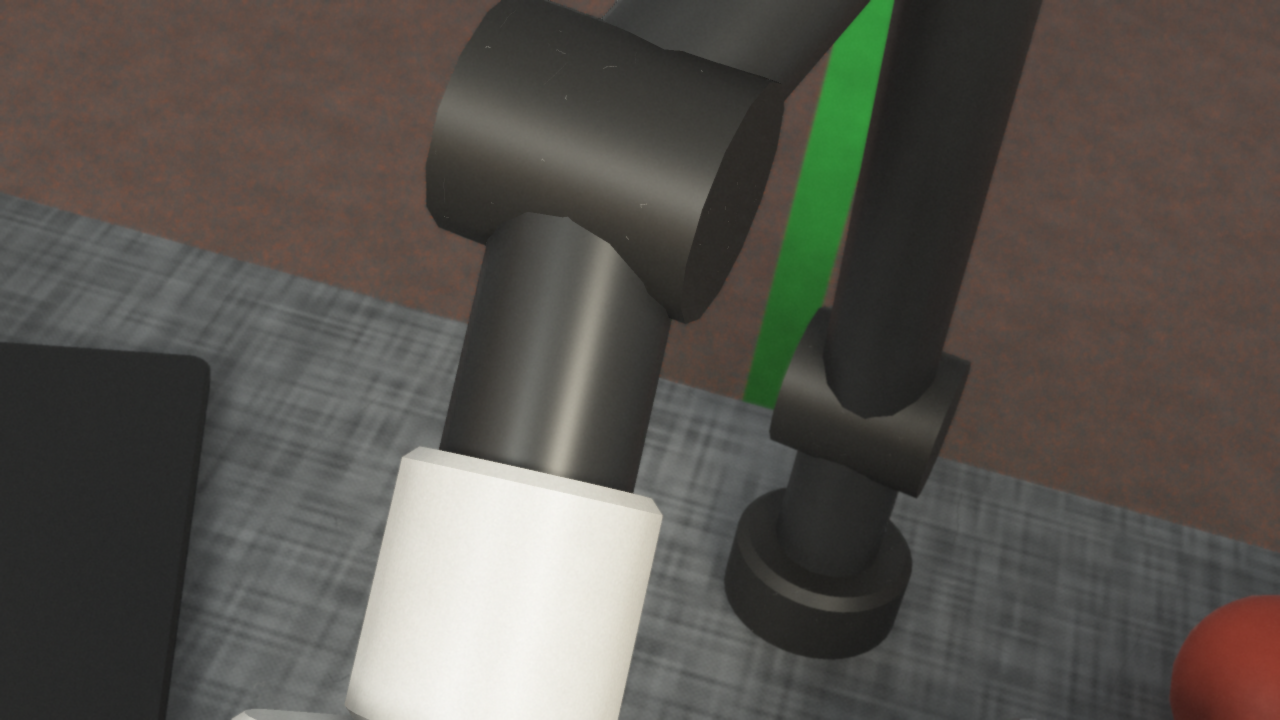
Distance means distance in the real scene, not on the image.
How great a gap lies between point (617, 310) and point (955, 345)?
2203 mm

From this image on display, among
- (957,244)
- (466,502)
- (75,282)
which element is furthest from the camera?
(75,282)

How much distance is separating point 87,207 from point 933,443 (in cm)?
198.0

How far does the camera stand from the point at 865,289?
0.64 meters

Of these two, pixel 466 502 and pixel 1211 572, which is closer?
pixel 466 502

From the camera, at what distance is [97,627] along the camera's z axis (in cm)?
69.5

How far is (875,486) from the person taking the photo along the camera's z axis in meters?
0.72

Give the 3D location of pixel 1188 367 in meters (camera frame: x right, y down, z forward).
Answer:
(0.751, 0.010, 2.601)

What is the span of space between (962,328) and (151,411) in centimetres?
190.7

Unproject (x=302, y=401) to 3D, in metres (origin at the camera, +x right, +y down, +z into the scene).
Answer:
(-0.148, 0.018, 0.830)

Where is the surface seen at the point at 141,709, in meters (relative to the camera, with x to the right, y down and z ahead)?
(-0.176, 0.123, 0.669)

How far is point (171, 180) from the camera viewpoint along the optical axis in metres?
2.55

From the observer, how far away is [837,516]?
72.8 centimetres

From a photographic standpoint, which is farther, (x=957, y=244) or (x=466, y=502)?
(x=957, y=244)

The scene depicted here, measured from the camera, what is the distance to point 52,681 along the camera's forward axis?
67.2 centimetres

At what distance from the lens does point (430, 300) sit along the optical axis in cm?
243.7

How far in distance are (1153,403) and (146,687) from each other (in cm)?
203.6

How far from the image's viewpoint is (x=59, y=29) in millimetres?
2805

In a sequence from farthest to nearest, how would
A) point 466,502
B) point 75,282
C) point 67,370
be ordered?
point 75,282, point 67,370, point 466,502

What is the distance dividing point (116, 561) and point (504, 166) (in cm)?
39.1

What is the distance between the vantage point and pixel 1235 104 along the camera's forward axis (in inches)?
127.70

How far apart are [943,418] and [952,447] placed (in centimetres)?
171.7
